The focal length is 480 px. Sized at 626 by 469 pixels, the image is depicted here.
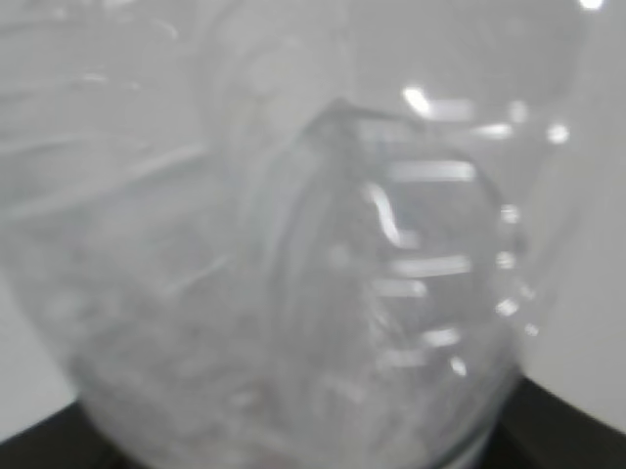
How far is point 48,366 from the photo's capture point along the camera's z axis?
1.078 feet

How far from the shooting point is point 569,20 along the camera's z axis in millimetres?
381

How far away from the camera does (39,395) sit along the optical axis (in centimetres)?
31.9

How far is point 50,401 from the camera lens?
329 mm
